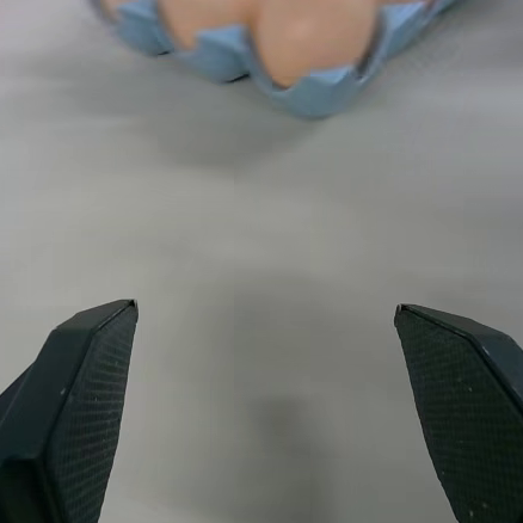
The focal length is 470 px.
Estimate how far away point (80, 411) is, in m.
0.067
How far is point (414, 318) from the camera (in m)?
0.093
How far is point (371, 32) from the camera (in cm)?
17.7
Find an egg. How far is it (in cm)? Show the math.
Location: (301, 36)
Edges: (254, 43), (370, 43)
Apparent size = 370 - 254 = 116 px
True size ~ 4.4 cm
Depth = focal length * true size / apparent size = 470 * 4.4 / 116 = 17.8 cm
